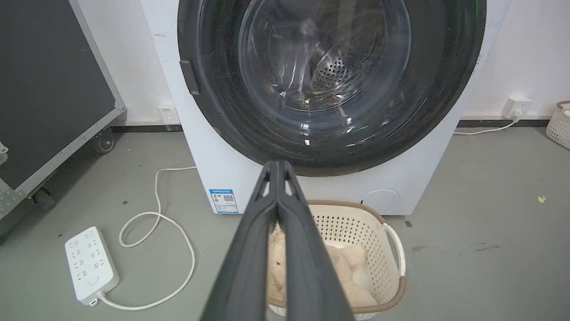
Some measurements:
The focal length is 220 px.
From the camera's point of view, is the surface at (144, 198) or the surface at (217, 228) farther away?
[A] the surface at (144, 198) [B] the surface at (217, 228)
A
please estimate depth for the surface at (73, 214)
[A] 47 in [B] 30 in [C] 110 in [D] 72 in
B
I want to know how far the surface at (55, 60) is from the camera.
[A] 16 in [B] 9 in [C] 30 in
C
